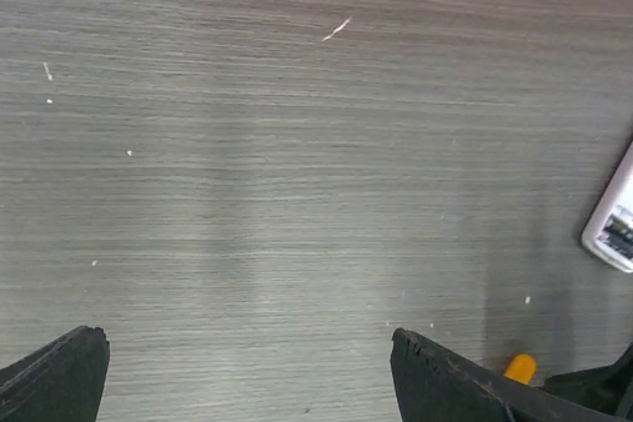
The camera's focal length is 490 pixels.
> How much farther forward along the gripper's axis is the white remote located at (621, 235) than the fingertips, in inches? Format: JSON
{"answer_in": 6.8}
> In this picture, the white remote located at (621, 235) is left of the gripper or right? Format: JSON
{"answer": "right"}
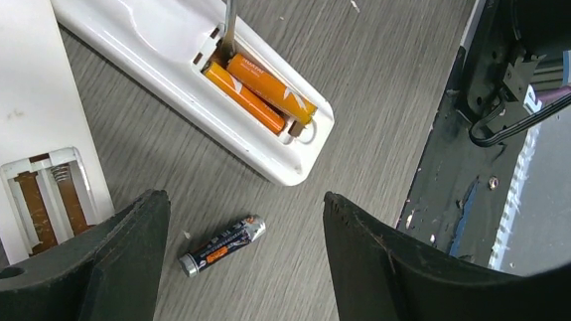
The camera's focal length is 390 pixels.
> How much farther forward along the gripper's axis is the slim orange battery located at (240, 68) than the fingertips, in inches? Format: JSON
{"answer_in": 1.9}
